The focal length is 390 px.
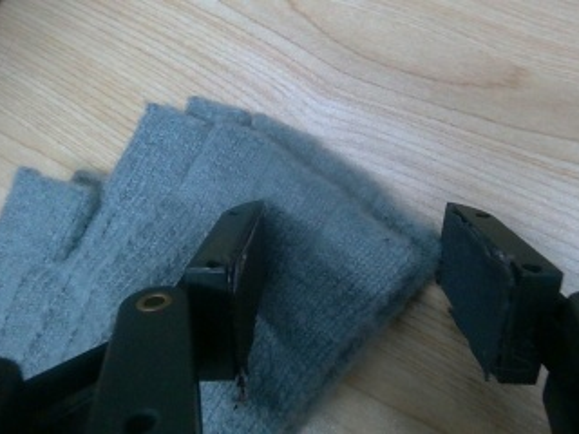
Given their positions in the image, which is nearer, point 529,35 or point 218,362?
point 218,362

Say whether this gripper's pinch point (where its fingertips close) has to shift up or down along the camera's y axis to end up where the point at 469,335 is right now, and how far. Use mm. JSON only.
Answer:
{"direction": "down", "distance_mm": 18}

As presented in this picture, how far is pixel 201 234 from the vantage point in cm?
10.0

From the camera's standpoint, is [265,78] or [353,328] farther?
[265,78]

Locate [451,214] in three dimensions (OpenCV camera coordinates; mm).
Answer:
(37, -1, 87)

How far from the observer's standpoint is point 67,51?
6.45 inches

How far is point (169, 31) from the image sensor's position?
0.155 meters

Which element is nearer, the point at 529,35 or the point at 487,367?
the point at 487,367

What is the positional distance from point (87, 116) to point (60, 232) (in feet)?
0.200

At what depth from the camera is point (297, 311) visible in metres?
0.089

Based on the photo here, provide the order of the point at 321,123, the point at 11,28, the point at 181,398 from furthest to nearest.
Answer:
1. the point at 11,28
2. the point at 321,123
3. the point at 181,398

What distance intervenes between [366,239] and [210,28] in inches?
4.31

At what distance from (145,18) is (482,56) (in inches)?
5.02

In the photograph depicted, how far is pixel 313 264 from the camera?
9.0cm

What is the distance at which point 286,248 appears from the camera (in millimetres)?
93

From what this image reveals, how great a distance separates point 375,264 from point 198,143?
0.191 ft

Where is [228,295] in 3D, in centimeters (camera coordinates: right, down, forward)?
(-1.0, 1.4, 6.9)

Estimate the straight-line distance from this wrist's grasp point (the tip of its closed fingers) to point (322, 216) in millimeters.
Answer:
22

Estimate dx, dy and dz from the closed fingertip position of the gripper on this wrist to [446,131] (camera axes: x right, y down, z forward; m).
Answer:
(0.032, -0.033, 0.006)

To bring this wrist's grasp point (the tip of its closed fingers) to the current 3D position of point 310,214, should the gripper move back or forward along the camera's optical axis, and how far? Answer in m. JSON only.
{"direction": "back", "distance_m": 0.018}

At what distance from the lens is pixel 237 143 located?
0.342 ft

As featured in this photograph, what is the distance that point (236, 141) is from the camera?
105 millimetres

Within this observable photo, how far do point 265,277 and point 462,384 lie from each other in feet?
0.190

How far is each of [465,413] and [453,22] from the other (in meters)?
0.119

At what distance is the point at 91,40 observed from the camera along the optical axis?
0.163 metres

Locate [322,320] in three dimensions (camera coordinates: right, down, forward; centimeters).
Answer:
(0.8, 2.3, 8.7)

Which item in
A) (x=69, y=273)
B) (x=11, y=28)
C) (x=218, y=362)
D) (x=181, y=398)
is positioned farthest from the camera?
(x=11, y=28)
